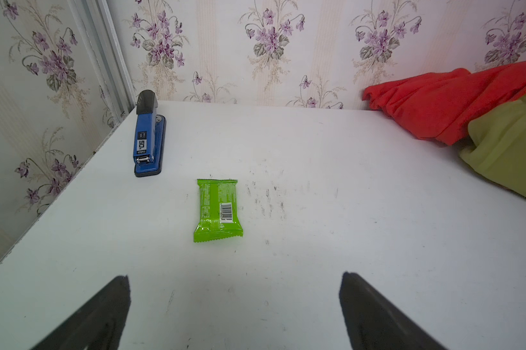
wrist camera vertical offset from the tool axis to the red cloth at pixel (432,103)
[centimeters] Round it.
Up by 1 cm
what depth is the red cloth at pixel (432,103) at
[centimeters] Round it.
Approximately 35 cm
Does the end effector need a leftward or rightward shift to align with the red cloth at pixel (432,103)?
Right
The green snack packet at pixel (218,225) is how far from the camera, in centimeters? Round it.
Approximately 24 cm
